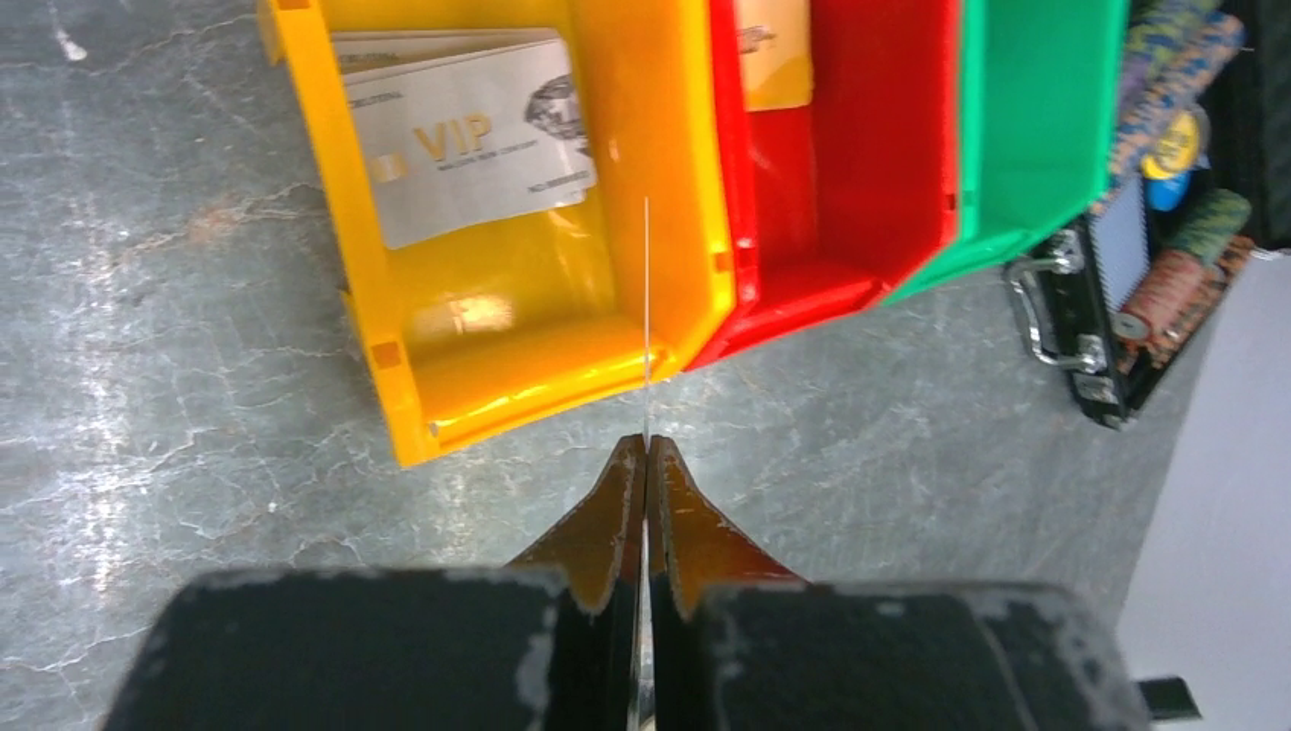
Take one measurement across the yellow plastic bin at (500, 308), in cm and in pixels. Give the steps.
Physical span ≈ 11.8 cm
Edge pixels: (337, 232), (713, 114)
Span in pixels = √((713 − 337)² + (232 − 114)²) = 394 px
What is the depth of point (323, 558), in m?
0.261
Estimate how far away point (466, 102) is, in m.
0.232
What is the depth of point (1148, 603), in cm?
71.1
